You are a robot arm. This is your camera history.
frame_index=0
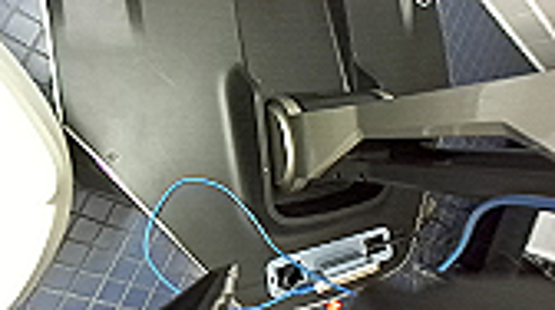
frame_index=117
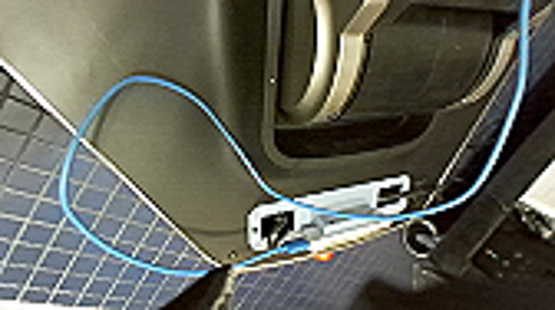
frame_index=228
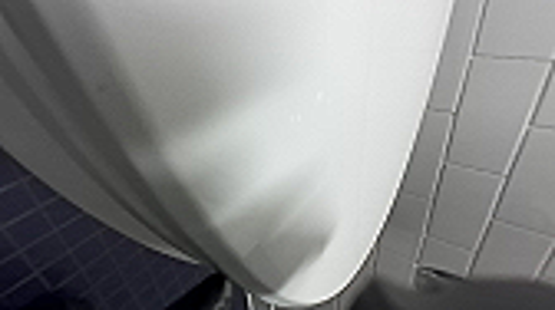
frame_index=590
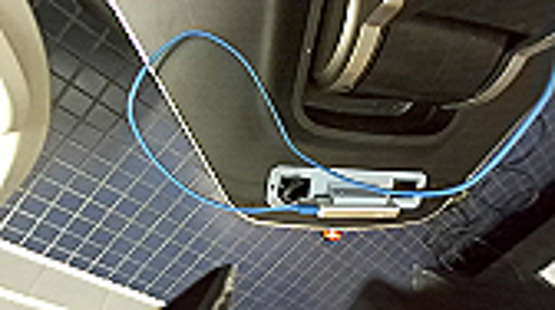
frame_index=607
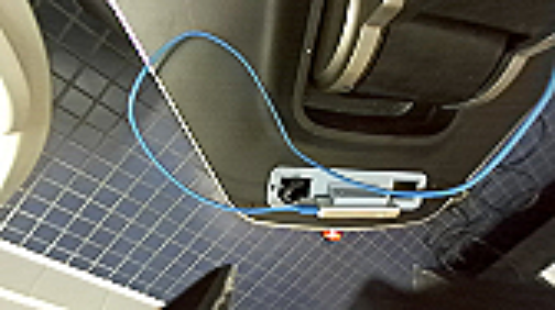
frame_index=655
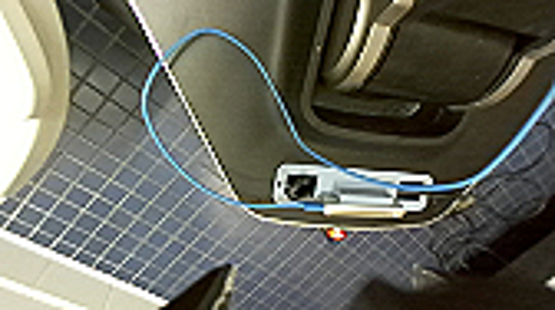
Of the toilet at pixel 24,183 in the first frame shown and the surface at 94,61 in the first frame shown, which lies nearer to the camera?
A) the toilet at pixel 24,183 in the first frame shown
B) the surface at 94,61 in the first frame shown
A) the toilet at pixel 24,183 in the first frame shown

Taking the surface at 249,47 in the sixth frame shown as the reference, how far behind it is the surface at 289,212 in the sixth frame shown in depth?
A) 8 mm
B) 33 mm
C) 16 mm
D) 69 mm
D) 69 mm

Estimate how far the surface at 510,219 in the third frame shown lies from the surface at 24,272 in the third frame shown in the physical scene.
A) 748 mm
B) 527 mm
A) 748 mm

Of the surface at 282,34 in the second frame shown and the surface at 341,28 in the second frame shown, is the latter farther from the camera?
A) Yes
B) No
B) No

